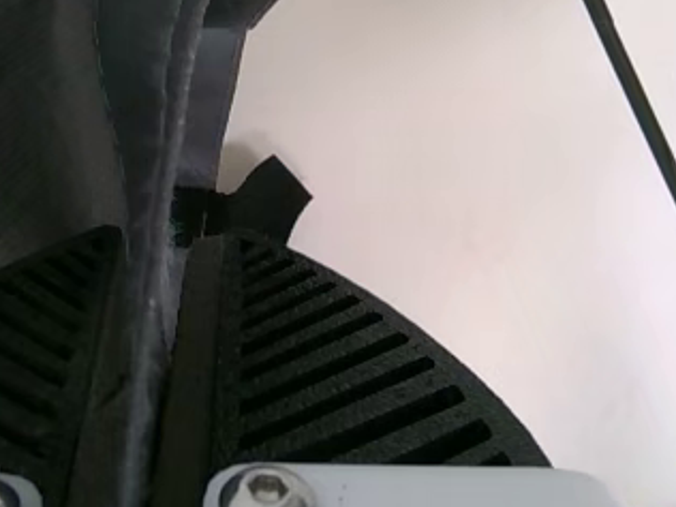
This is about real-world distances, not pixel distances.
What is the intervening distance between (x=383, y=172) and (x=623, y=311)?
0.168m

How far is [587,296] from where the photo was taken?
1.519ft

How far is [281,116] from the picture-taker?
1.225ft

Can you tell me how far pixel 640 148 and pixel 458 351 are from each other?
0.620 feet

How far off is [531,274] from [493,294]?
0.029 m

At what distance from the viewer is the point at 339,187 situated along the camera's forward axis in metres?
0.384

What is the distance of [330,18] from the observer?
396mm

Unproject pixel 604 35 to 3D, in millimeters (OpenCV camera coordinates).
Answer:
(156, -130, 508)

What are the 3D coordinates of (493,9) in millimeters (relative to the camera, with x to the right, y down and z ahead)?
(83, -133, 458)

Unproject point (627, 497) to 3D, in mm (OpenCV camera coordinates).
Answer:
(145, 123, 457)

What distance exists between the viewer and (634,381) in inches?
18.65

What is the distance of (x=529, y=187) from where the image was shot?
0.451 m

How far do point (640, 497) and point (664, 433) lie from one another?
3.9 centimetres

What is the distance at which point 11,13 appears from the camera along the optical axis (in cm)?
20.8

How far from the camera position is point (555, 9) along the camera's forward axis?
48.7 cm

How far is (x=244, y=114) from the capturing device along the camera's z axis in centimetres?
36.5
